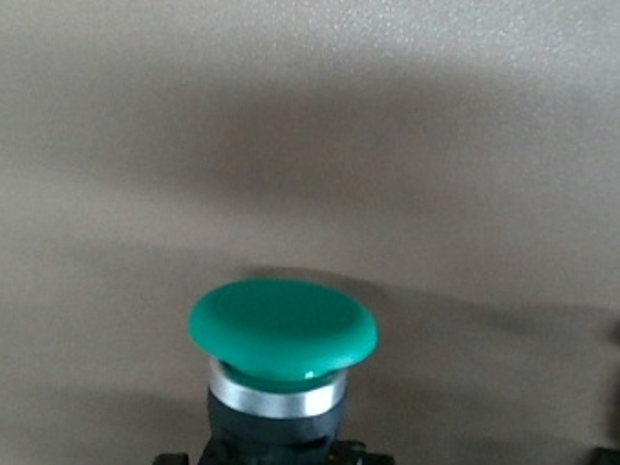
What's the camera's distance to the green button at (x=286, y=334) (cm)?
14.3 centimeters
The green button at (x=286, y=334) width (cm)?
3.8 centimeters
